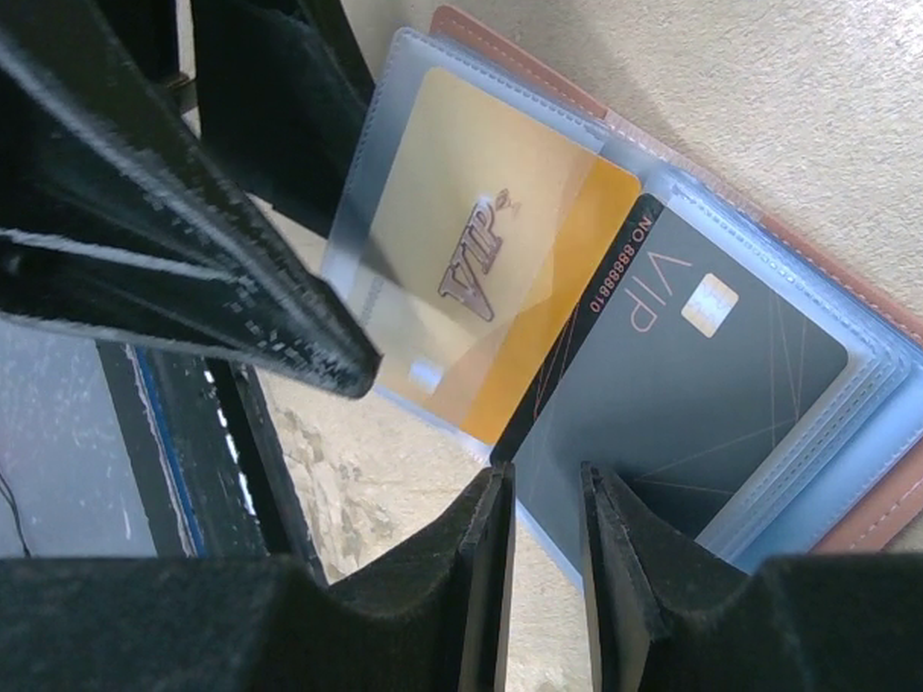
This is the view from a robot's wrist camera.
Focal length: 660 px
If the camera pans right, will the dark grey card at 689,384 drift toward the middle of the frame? Yes.
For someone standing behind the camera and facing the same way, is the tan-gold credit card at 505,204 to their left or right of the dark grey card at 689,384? Left.
